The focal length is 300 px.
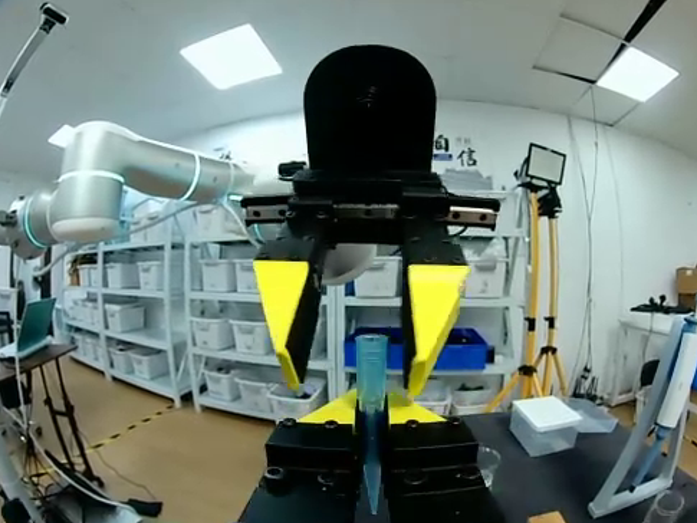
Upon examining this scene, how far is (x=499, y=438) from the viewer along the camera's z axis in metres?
0.463

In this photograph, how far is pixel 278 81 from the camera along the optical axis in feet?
6.942

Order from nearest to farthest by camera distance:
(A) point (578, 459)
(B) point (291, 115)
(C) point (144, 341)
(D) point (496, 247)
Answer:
(A) point (578, 459), (D) point (496, 247), (C) point (144, 341), (B) point (291, 115)

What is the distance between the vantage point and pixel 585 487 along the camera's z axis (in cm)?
24.5

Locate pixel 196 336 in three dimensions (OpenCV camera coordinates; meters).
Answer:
(-1.161, 0.545, 2.036)

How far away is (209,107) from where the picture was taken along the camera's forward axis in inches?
93.87

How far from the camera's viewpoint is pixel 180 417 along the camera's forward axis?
1.852 m

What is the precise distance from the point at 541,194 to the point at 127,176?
2.111m

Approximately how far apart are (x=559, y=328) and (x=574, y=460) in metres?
2.087

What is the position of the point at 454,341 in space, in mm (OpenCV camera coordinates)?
(711, 532, 1898)

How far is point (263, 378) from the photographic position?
1975mm

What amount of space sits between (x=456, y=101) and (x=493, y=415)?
8.273 feet

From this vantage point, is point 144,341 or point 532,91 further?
point 144,341

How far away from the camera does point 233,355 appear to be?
197.0 centimetres

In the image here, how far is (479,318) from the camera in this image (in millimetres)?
2119

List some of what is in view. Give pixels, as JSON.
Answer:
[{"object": "teal test tube", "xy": [372, 371]}]

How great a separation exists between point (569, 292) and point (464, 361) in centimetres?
122.4

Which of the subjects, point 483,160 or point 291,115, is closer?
point 483,160
